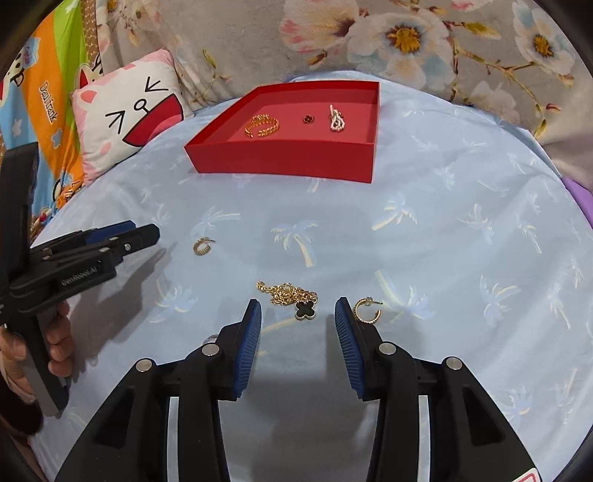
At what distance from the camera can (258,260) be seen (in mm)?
177

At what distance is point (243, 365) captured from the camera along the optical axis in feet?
0.26

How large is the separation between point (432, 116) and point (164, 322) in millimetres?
453

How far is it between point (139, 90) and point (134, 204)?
421 millimetres

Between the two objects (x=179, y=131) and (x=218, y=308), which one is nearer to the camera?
(x=218, y=308)

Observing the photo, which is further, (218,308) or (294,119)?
(294,119)

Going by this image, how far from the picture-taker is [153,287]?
0.17 m

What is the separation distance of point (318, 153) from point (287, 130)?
14.6 centimetres

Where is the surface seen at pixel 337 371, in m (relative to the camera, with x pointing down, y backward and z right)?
(0.070, -0.116, 0.022)

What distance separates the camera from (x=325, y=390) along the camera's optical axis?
0.359 ft

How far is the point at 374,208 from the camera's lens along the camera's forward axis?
202 millimetres

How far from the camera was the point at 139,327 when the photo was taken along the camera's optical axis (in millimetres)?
145

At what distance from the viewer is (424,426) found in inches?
3.26

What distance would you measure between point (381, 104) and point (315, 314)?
384 mm

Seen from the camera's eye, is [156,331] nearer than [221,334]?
No

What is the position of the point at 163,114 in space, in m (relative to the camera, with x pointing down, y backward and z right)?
(-0.362, -0.461, -0.362)

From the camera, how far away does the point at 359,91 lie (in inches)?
13.09

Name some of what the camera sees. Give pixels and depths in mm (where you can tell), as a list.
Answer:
- white cat cushion (128, 122): 407 mm
- grey floral blanket (408, 37)
- small dark ring (308, 119)
- red tray (282, 163): 244 mm
- gold chain bracelet (262, 125)
- black clover pendant (305, 310): 144 mm
